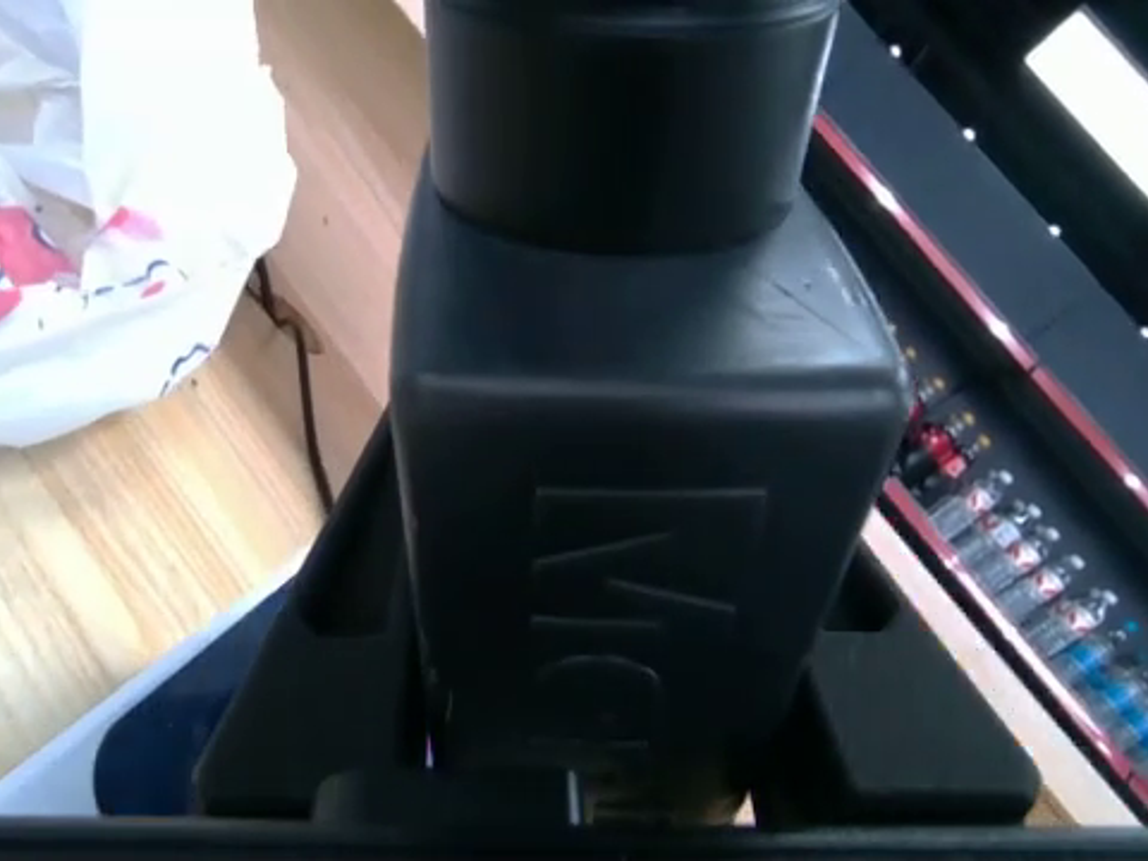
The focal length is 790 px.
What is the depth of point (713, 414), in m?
0.053
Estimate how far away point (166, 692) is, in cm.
11.8
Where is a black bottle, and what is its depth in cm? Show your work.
Pixel: (651, 386)
Opposite edges: (391, 410), (907, 410)
Span in the image = 907 - 391 = 516 px
Physical span ≈ 3.6 cm
Depth = focal length * physical span / span in the image = 790 * 3.6 / 516 = 5.5 cm
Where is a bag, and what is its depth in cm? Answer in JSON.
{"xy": [25, 168], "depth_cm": 29.8}
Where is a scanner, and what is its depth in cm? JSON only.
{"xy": [599, 649], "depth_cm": 6.8}
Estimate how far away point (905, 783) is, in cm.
6.5
